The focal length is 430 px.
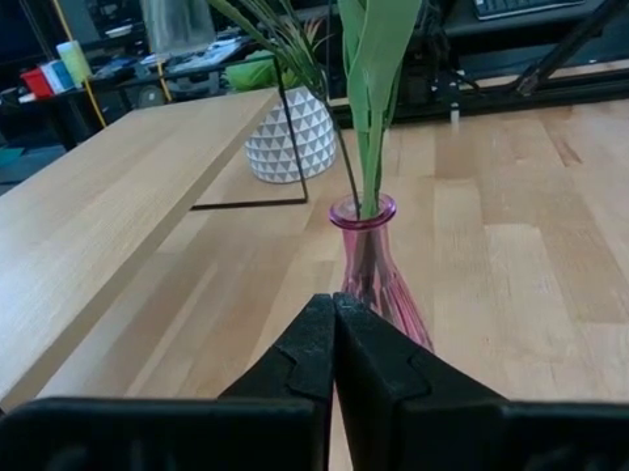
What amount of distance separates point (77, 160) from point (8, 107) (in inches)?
90.56

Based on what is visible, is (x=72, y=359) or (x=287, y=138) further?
(x=287, y=138)

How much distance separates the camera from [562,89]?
651mm

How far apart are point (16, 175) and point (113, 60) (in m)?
1.672

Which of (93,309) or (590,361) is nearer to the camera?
(93,309)

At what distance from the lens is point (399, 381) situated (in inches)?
2.50

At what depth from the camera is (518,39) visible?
0.882 m

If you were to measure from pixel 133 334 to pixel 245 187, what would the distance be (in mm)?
288

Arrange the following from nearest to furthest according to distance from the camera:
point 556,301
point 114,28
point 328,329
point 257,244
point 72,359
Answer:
1. point 328,329
2. point 556,301
3. point 72,359
4. point 257,244
5. point 114,28

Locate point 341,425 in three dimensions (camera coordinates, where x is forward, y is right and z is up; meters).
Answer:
(0.285, 0.017, -0.128)

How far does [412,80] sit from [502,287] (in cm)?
41.7

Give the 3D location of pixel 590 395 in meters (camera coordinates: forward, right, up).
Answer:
(0.277, 0.173, -0.101)

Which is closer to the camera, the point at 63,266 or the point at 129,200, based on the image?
the point at 63,266

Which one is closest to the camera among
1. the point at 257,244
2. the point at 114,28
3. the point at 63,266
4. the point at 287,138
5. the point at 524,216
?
the point at 63,266

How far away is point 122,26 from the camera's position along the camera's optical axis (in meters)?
3.072

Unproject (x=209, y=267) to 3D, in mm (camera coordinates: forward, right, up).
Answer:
(467, -119, -36)

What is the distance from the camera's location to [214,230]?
1.748 feet

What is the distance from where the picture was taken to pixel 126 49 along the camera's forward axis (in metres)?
3.048

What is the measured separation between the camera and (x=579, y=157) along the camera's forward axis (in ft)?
1.709

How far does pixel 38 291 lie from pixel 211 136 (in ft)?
0.665

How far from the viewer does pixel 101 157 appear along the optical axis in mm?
384

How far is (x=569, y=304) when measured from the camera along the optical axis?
341 mm

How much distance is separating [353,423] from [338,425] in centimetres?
22.0
